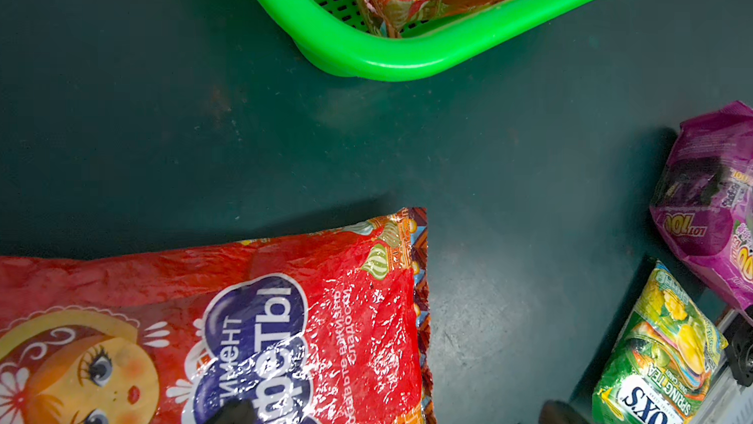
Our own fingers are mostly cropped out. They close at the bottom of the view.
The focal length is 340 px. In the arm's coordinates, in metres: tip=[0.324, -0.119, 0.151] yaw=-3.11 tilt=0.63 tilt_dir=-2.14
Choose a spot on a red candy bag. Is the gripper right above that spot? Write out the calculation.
Red candy bag: pixel (83, 360)
Where the gripper would land: (331, 337)
Offset right in the image ≈ -0.105 m
Offset up in the image ≈ 0.002 m
Image right, in the arm's axes = (cos(yaw), sin(yaw)) = (cos(-3.11), sin(-3.11)) = (-1.000, -0.032)
Image up, in the arm's axes = (-sin(yaw), cos(yaw)) = (0.032, -1.000)
Move = offset right × image right + offset up × image up = -0.105 × (-1.000, -0.032) + 0.002 × (0.032, -1.000) = (0.105, 0.001) m
New position = tip + move = (0.324, -0.119) + (0.105, 0.001) = (0.429, -0.118) m
Length of the move = √(0.105² + 0.001²) = 0.105 m
Lined up (within 0.02 m)? 0.105 ≥ 0.02, so no
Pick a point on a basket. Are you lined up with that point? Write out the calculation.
Basket: pixel (433, 49)
Where the gripper would land: (331, 337)
Offset right in the image ≈ 0.032 m
Offset up in the image ≈ 0.126 m
Image right, in the arm's axes = (cos(yaw), sin(yaw)) = (cos(-3.11), sin(-3.11)) = (-1.000, -0.032)
Image up, in the arm's axes = (-sin(yaw), cos(yaw)) = (0.032, -1.000)
Move = offset right × image right + offset up × image up = 0.032 × (-1.000, -0.032) + 0.126 × (0.032, -1.000) = (-0.028, -0.127) m
New position = tip + move = (0.324, -0.119) + (-0.028, -0.127) = (0.296, -0.246) m
Length of the move = √((-0.028)² + (-0.127)²) = 0.130 m
Lined up (within 0.02 m)? 0.130 ≥ 0.02, so no
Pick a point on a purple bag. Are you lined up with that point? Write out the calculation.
Purple bag: pixel (730, 201)
Where the gripper would land: (331, 337)
Offset right in the image ≈ 0.348 m
Offset up in the image ≈ 0.081 m
Image right, in the arm's axes = (cos(yaw), sin(yaw)) = (cos(-3.11), sin(-3.11)) = (-1.000, -0.032)
Image up, in the arm's axes = (-sin(yaw), cos(yaw)) = (0.032, -1.000)
Move = offset right × image right + offset up × image up = 0.348 × (-1.000, -0.032) + 0.081 × (0.032, -1.000) = (-0.345, -0.092) m
New position = tip + move = (0.324, -0.119) + (-0.345, -0.092) = (-0.021, -0.211) m
Length of the move = √((-0.345)² + (-0.092)²) = 0.357 m
Lined up (within 0.02 m)? 0.357 ≥ 0.02, so no
